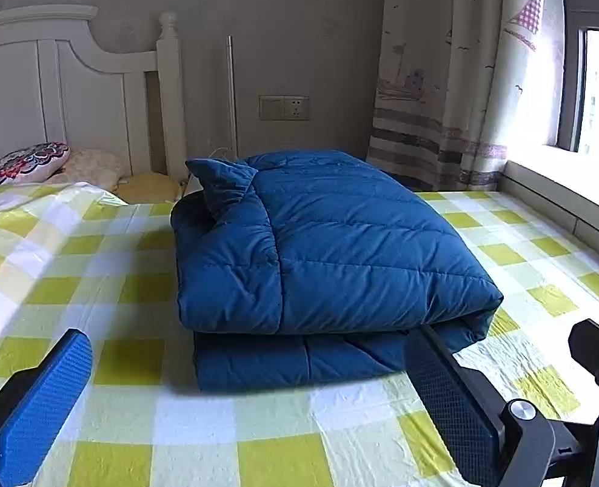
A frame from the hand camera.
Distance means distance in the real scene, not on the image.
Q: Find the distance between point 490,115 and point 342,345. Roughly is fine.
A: 62cm or so.
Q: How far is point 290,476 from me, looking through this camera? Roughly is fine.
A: 21cm from the camera.
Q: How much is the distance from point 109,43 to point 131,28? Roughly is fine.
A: The distance is about 10cm.
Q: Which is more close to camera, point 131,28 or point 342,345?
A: Point 342,345 is nearer the lens.
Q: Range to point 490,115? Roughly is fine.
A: Depth: 66cm.
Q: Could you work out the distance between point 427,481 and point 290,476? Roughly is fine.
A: approx 9cm
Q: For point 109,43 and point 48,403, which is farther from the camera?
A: It's point 109,43.
